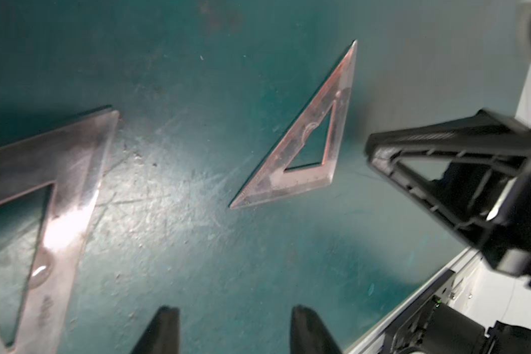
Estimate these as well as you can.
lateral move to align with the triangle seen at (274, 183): 2 cm to the right
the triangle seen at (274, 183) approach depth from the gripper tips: 9 cm
